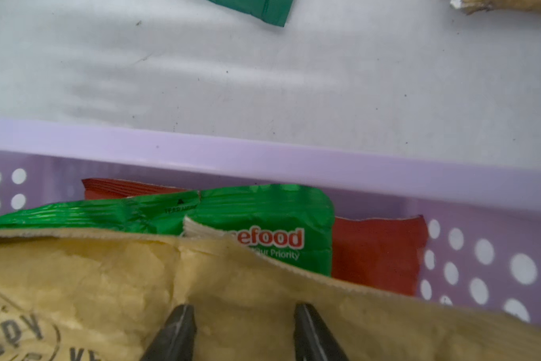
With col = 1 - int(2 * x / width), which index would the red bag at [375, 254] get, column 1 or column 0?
column 0
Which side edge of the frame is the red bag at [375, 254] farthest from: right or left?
left
